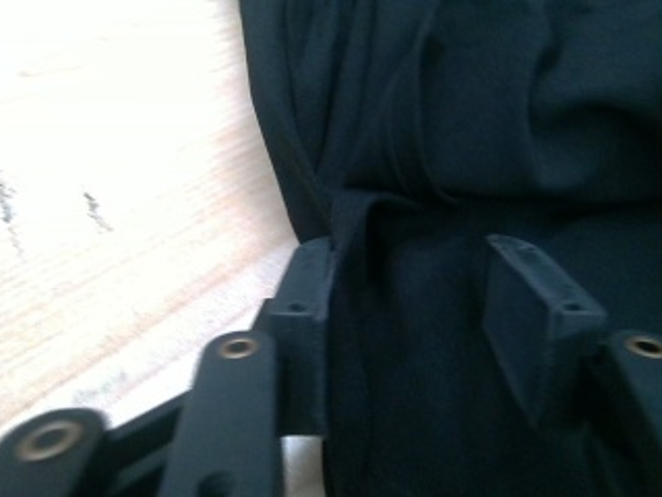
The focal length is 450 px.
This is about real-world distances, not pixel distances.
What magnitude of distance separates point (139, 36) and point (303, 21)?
0.061m

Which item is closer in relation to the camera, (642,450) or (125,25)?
(642,450)

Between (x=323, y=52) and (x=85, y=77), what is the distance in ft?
0.274

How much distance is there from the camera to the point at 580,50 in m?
0.131

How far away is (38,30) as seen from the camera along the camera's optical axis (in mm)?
170

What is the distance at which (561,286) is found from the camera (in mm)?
76

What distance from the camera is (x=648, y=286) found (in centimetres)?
11.2

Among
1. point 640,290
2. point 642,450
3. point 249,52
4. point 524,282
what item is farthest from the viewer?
point 249,52

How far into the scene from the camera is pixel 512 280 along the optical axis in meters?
0.085

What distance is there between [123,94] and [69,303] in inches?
2.86

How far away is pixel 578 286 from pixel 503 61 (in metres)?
0.077

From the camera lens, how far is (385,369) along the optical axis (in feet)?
0.312

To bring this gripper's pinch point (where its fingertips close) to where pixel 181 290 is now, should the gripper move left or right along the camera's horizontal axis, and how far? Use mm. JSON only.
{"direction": "left", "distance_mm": 59}

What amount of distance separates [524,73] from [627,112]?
1.24 inches

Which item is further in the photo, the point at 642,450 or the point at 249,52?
the point at 249,52

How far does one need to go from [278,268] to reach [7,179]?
0.293 feet

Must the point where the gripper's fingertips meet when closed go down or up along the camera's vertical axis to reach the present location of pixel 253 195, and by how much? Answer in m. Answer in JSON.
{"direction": "up", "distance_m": 0.023}

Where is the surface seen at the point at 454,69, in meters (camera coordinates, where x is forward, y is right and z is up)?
(0.130, 0.037, 0.053)

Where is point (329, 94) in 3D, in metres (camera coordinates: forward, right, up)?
(0.139, 0.000, 0.047)

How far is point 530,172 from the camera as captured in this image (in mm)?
115

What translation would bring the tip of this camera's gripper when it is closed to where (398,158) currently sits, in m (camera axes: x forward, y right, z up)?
(0.006, -0.001, 0.031)

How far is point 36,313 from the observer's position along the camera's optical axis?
0.412ft

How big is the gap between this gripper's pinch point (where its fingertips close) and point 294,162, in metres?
0.044

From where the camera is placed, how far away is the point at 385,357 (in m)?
0.096

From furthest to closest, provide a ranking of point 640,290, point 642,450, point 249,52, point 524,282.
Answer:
point 249,52 → point 640,290 → point 524,282 → point 642,450

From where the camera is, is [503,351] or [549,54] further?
[549,54]

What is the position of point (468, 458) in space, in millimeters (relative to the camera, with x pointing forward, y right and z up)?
(86, 27, -41)
